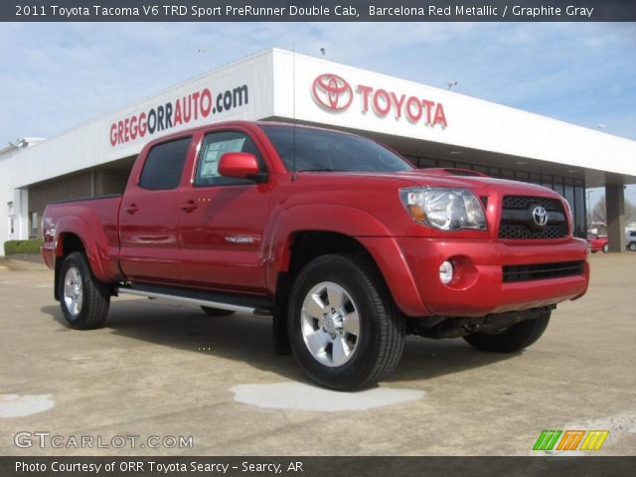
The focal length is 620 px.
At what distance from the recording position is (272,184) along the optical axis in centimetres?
470

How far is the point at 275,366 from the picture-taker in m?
4.98

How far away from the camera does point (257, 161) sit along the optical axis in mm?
4914

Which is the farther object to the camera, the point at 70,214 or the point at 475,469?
the point at 70,214

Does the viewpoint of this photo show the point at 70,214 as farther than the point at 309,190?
Yes

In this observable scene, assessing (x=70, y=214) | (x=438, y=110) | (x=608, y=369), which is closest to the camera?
(x=608, y=369)

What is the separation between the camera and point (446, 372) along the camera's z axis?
472 cm

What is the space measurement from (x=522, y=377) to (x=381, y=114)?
13.7 m

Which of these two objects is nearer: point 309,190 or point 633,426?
point 633,426

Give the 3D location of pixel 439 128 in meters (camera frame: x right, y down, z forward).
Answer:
(3.87, -3.49, 19.72)

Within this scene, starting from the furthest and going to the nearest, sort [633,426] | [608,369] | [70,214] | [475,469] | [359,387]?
[70,214], [608,369], [359,387], [633,426], [475,469]

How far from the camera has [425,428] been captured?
335 centimetres

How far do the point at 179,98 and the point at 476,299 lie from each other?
53.1 feet

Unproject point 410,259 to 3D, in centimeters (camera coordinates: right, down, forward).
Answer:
(56, 13, 377)

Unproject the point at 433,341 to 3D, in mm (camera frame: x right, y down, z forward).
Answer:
(1141, 1014, 6113)

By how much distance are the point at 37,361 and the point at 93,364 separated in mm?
564

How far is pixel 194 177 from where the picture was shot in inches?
217

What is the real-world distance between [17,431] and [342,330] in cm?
201

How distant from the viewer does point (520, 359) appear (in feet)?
17.0

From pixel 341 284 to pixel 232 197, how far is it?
1.39 meters

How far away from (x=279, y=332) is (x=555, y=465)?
2231mm

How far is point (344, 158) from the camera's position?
515 cm

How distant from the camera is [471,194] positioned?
3.95 m
